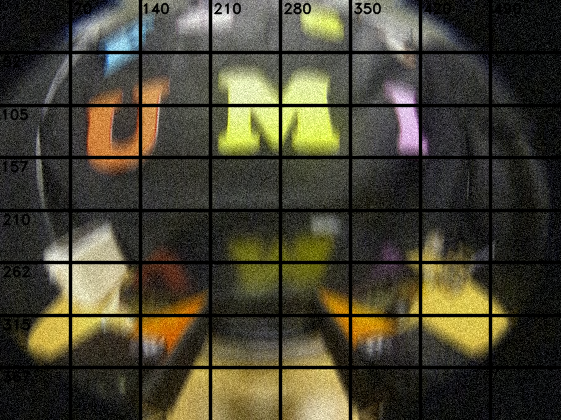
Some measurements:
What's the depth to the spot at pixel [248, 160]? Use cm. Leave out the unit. 48.2
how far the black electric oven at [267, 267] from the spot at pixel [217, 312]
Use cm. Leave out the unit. 7.5
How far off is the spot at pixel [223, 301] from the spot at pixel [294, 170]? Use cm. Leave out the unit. 42.4
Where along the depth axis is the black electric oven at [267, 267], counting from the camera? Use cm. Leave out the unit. 19.3
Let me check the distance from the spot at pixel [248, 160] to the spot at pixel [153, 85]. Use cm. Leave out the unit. 41.1
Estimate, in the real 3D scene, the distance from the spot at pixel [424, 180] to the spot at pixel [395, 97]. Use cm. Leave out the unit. 34.9
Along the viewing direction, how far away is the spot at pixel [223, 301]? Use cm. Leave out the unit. 14.2
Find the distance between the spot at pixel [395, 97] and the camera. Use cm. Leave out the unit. 49.3
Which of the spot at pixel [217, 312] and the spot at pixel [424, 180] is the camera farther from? spot at pixel [424, 180]
